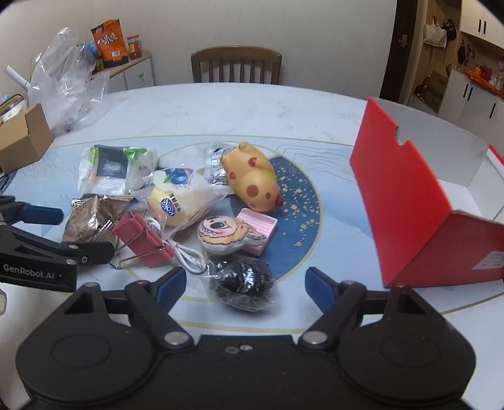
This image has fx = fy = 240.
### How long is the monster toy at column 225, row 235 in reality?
0.047 m

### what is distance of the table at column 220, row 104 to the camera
0.458 m

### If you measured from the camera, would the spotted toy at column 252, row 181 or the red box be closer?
the red box

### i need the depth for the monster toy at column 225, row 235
0.180 m

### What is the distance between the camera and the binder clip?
0.186 m

